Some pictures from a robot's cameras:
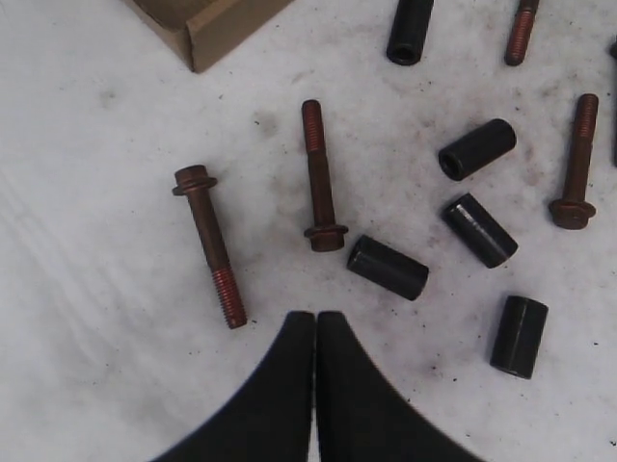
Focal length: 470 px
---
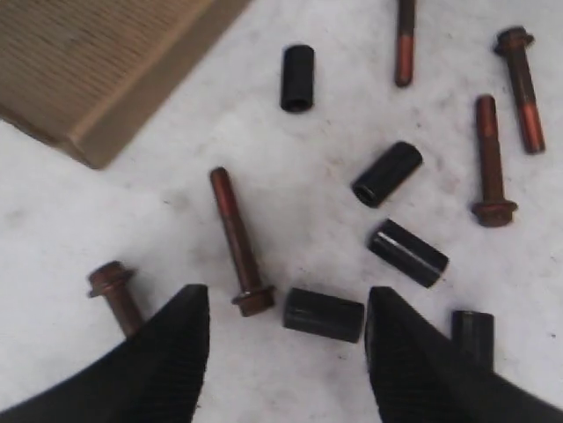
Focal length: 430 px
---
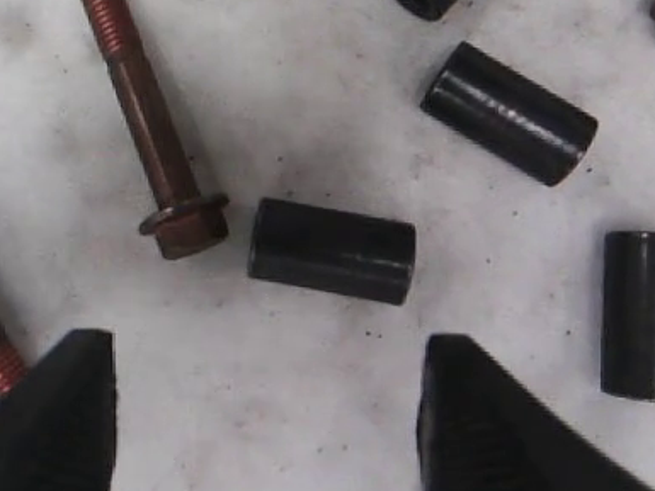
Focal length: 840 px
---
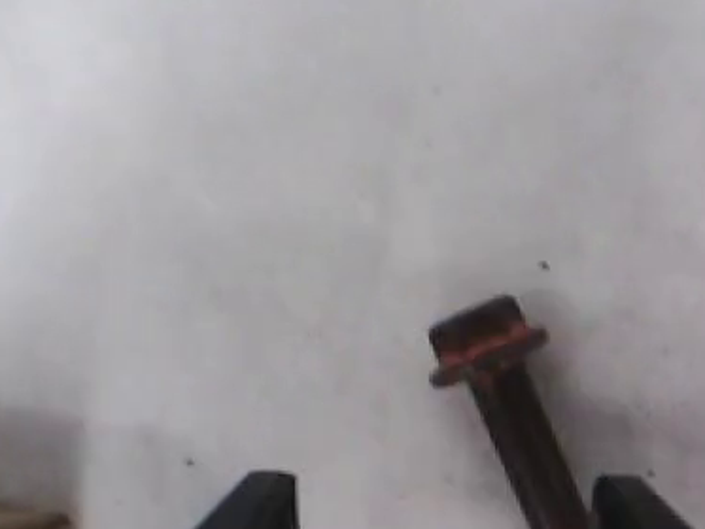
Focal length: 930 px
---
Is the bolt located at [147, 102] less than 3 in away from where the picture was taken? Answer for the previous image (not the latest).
No.
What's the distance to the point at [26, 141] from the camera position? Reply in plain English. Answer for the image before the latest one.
Roughly 7.3 in from the viewpoint.
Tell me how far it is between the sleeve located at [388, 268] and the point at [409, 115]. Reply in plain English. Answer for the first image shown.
About 3.2 in, straight-line.
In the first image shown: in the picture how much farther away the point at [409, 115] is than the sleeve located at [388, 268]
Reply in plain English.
I'd say 1.3 in.
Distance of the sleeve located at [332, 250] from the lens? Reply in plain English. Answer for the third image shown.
Its depth is about 6.9 in.
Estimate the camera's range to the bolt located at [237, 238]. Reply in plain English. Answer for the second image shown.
Estimated at 7.9 in.
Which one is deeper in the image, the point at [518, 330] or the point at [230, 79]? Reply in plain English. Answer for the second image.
The point at [230, 79] is deeper.
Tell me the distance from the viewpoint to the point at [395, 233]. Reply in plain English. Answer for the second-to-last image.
Somewhere near 7.0 in.
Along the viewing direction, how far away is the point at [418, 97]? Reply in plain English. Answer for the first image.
I'd estimate 9.7 in.
